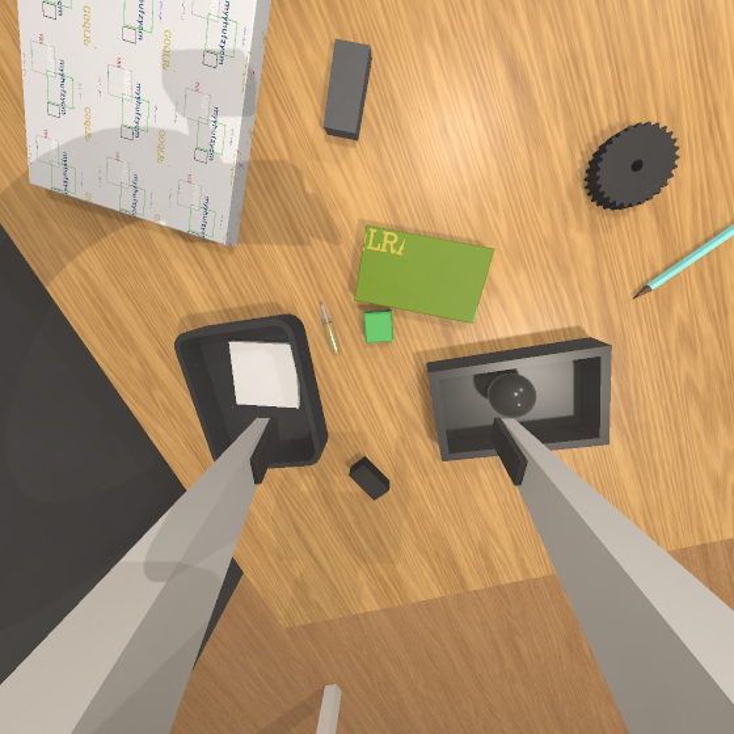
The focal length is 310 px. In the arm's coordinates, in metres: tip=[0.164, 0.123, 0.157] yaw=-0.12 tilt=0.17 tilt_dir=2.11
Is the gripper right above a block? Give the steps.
Block: at (378, 325)
Going straight down, the gripper lands at: (397, 322)
Offset right in the image ≈ -0.017 m
Offset up in the image ≈ 0.000 m
Image right, in the arm's axes = (cos(yaw), sin(yaw)) = (cos(-0.12), sin(-0.12)) = (0.993, -0.120)
Image up, in the arm's axes = (-sin(yaw), cos(yaw)) = (0.120, 0.993)
Move = offset right × image right + offset up × image up = -0.017 × (0.993, -0.120) + 0.000 × (0.120, 0.993) = (-0.017, 0.002) m
New position = tip + move = (0.164, 0.123) + (-0.017, 0.002) = (0.147, 0.125) m
Length of the move = √((-0.017)² + 0.002²) = 0.017 m
Lined up (within 0.02 m)? 0.017 < 0.02, so yes
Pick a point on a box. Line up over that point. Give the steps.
Box: at (422, 273)
Going straight down, the gripper lands at: (397, 322)
Offset right in the image ≈ 0.020 m
Offset up in the image ≈ 0.045 m
Image right, in the arm's axes = (cos(yaw), sin(yaw)) = (cos(-0.12), sin(-0.12)) = (0.993, -0.120)
Image up, in the arm's axes = (-sin(yaw), cos(yaw)) = (0.120, 0.993)
Move = offset right × image right + offset up × image up = 0.020 × (0.993, -0.120) + 0.045 × (0.120, 0.993) = (0.025, 0.042) m
New position = tip + move = (0.164, 0.123) + (0.025, 0.042) = (0.189, 0.165) m
Length of the move = √(0.025² + 0.042²) = 0.049 m
Lined up before the move (within 0.02 m)? 0.049 ≥ 0.02, so no
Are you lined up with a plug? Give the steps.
Plug: at (330, 333)
Going straight down, the gripper lands at: (397, 322)
Offset right in the image ≈ -0.062 m
Offset up in the image ≈ -0.011 m
Image right, in the arm's axes = (cos(yaw), sin(yaw)) = (cos(-0.12), sin(-0.12)) = (0.993, -0.120)
Image up, in the arm's axes = (-sin(yaw), cos(yaw)) = (0.120, 0.993)
Move = offset right × image right + offset up × image up = -0.062 × (0.993, -0.120) + (-0.011) × (0.120, 0.993) = (-0.063, -0.003) m
New position = tip + move = (0.164, 0.123) + (-0.063, -0.003) = (0.101, 0.120) m
Length of the move = √((-0.063)² + (-0.003)²) = 0.063 m
Lined up (within 0.02 m)? 0.063 ≥ 0.02, so no
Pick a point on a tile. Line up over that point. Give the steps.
Tile: at (264, 374)
Going straight down, the gripper lands at: (397, 322)
Offset right in the image ≈ -0.132 m
Offset up in the image ≈ -0.054 m
Image right, in the arm's axes = (cos(yaw), sin(yaw)) = (cos(-0.12), sin(-0.12)) = (0.993, -0.120)
Image up, in the arm's axes = (-sin(yaw), cos(yaw)) = (0.120, 0.993)
Move = offset right × image right + offset up × image up = -0.132 × (0.993, -0.120) + (-0.054) × (0.120, 0.993) = (-0.138, -0.038) m
New position = tip + move = (0.164, 0.123) + (-0.138, -0.038) = (0.026, 0.085) m
Length of the move = √((-0.138)² + (-0.038)²) = 0.143 m
Lined up before the move (within 0.02 m)? 0.143 ≥ 0.02, so no
